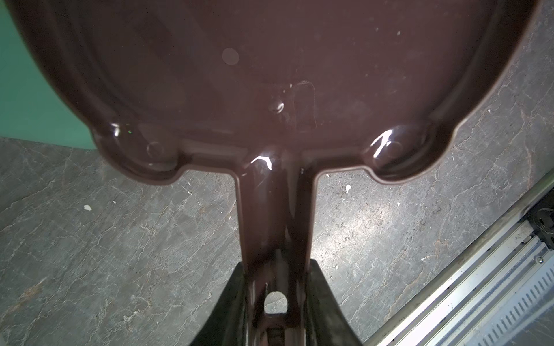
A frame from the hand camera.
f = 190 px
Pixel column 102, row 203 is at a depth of 0.270 meters.
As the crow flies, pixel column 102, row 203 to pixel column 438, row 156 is 0.366 meters.
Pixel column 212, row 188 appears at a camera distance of 0.290 meters.
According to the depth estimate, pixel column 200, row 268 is 0.277 meters from the camera.
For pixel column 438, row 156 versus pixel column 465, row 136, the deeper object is pixel column 465, row 136.
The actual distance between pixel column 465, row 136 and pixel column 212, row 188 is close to 0.452 meters.
